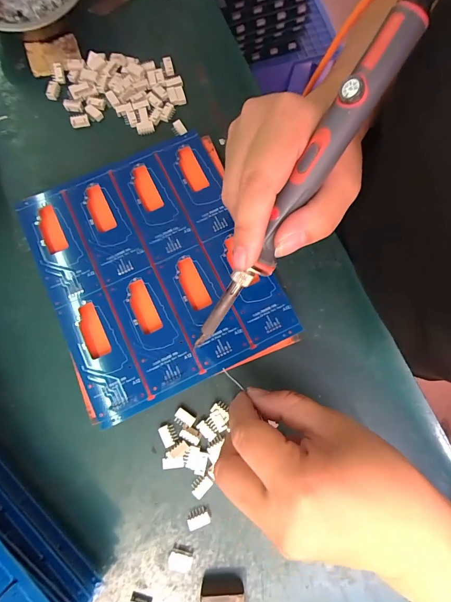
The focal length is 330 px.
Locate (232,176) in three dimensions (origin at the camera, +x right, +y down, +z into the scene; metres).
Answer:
(0.004, -0.067, 0.175)

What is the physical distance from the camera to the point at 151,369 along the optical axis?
23.4 cm

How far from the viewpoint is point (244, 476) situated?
0.169 metres

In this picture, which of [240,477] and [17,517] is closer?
[240,477]

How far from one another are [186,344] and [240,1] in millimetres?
647

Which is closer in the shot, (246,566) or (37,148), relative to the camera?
(246,566)

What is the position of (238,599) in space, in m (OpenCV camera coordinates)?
(0.008, 0.197, 0.217)

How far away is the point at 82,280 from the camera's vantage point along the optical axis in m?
0.246

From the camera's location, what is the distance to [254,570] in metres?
0.233

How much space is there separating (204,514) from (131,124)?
1.080 ft

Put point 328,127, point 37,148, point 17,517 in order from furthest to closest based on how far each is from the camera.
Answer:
point 37,148
point 17,517
point 328,127

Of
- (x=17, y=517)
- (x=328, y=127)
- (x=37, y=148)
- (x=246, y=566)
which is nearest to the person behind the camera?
(x=328, y=127)

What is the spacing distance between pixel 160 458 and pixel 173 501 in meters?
0.031

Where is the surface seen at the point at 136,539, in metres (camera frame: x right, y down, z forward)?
(-0.064, 0.171, 0.235)

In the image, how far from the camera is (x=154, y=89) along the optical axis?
11.93 inches

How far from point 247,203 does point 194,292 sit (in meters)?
0.103

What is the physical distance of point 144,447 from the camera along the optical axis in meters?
0.246

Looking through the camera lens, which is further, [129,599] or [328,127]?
[129,599]

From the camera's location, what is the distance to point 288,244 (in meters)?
0.169

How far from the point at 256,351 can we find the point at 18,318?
0.632 ft

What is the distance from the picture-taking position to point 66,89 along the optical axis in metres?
0.305

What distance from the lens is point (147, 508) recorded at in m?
0.239

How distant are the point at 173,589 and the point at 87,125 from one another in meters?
0.382
